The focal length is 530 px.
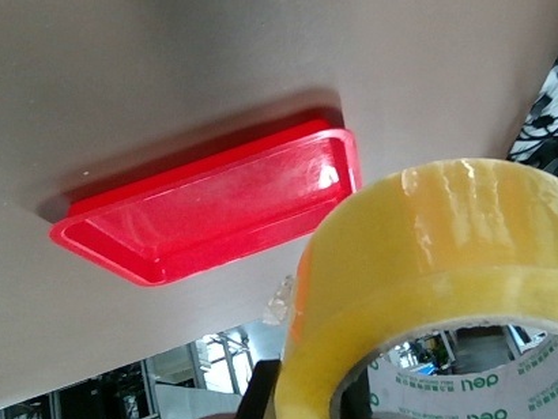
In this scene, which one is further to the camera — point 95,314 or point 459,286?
point 95,314

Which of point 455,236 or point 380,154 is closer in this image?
point 455,236

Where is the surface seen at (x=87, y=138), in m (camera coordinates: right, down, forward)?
(-0.169, -0.065, 0.493)

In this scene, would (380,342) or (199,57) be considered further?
(199,57)

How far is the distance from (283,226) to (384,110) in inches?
9.91

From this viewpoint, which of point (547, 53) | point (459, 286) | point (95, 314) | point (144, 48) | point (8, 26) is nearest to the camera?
point (459, 286)

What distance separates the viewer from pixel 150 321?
1057 millimetres

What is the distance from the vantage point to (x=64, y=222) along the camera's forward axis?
0.581m

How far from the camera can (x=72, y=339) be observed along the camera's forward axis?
39.80 inches

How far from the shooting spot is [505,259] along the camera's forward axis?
4.06 inches

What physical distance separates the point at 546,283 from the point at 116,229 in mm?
613

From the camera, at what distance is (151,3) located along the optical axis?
0.374m

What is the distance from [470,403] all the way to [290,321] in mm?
79

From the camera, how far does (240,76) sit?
0.469 meters

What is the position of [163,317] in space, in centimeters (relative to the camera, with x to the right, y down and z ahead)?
(-21.7, 20.7, 105.7)

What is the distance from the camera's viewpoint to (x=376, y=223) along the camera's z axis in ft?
0.415

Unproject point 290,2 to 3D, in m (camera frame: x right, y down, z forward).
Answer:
(0.009, -0.160, 0.403)

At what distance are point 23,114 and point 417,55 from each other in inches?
13.88

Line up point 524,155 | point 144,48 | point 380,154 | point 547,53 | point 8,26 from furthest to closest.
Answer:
point 524,155 > point 380,154 > point 547,53 > point 144,48 > point 8,26

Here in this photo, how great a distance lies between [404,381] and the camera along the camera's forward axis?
181 mm

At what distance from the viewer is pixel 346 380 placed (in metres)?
0.126

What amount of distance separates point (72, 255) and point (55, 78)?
33.4 cm

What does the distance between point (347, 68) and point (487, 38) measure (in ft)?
0.497
